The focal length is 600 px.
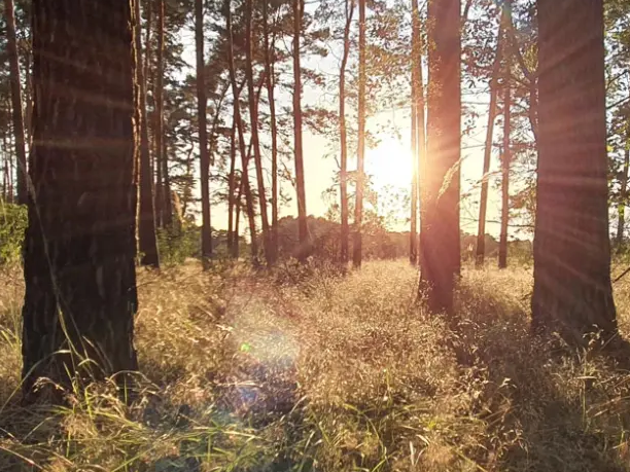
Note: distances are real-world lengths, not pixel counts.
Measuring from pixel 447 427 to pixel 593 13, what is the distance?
3.21m

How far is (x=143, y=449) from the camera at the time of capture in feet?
8.70

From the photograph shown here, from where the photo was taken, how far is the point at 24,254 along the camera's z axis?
3535mm

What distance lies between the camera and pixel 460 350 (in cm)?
415

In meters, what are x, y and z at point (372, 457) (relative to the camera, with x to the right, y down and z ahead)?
(0.27, 0.97, 2.61)

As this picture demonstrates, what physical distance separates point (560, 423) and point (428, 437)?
0.85 meters

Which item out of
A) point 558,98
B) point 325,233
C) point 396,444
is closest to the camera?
point 396,444

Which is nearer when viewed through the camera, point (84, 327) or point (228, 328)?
point (84, 327)

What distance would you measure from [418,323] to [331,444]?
2581mm

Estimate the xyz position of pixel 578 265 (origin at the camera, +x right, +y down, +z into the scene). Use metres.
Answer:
(1.98, 0.22, 4.26)

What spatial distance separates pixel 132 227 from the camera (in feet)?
11.6

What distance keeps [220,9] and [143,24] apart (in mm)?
2613

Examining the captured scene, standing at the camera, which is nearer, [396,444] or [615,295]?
[396,444]

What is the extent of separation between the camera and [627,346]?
13.4ft

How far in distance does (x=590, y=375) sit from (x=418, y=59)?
5933mm

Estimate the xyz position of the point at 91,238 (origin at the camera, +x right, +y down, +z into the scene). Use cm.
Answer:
(-119, 1, 341)

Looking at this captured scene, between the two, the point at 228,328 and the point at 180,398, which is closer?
the point at 180,398

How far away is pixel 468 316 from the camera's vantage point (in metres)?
6.09

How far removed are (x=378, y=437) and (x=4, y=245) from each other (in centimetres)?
980

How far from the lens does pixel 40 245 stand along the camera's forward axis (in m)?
3.45

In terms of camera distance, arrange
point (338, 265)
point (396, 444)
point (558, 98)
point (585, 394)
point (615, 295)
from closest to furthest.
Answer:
point (396, 444), point (585, 394), point (558, 98), point (615, 295), point (338, 265)

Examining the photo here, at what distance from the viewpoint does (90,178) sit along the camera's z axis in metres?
3.39

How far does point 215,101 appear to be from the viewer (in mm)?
24139
